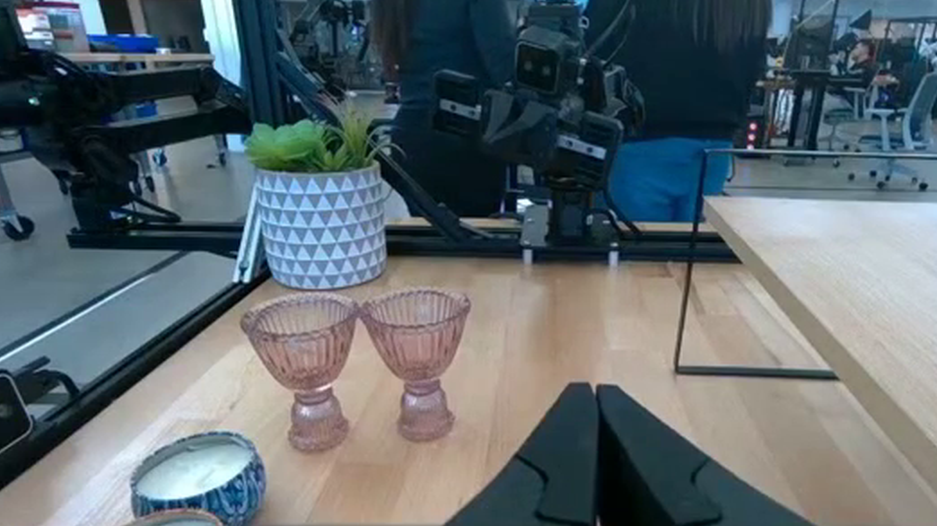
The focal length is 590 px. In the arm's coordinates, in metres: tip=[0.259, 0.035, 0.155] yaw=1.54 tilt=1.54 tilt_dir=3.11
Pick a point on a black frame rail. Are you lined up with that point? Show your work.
Black frame rail: pixel (702, 370)
Where the gripper would land if lowered straight down: below the picture
Error right in the picture ≈ 0.121 m
Error up in the picture ≈ 0.336 m
Picture right, in the arm's axes = (cos(yaw), sin(yaw)) = (cos(1.54), sin(1.54)) = (0.031, 1.000)
Picture up, in the arm's axes = (-sin(yaw), cos(yaw)) = (-1.000, 0.031)
Move = error right · picture right + error up · picture up = 0.121 · (0.031, 1.000) + 0.336 · (-1.000, 0.031) = (-0.332, 0.131) m
Target = tip + move = (0.259, 0.035) + (-0.332, 0.131) = (-0.073, 0.166) m
Distance to move = √((-0.332)² + 0.131²) = 0.357 m
Lined up (within 0.02 m)? 0.357 ≥ 0.02, so no
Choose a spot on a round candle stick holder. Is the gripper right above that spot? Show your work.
Round candle stick holder: pixel (205, 474)
Where the gripper would land if lowered straight down: below the picture
Error right in the picture ≈ -0.189 m
Error up in the picture ≈ 0.157 m
Picture right, in the arm's axes = (cos(yaw), sin(yaw)) = (cos(1.54), sin(1.54)) = (0.031, 1.000)
Picture up, in the arm's axes = (-sin(yaw), cos(yaw)) = (-1.000, 0.031)
Move = error right · picture right + error up · picture up = -0.189 · (0.031, 1.000) + 0.157 · (-1.000, 0.031) = (-0.163, -0.184) m
Target = tip + move = (0.259, 0.035) + (-0.163, -0.184) = (0.096, -0.149) m
Distance to move = √((-0.163)² + (-0.184)²) = 0.246 m
Lined up (within 0.02 m)? 0.246 ≥ 0.02, so no
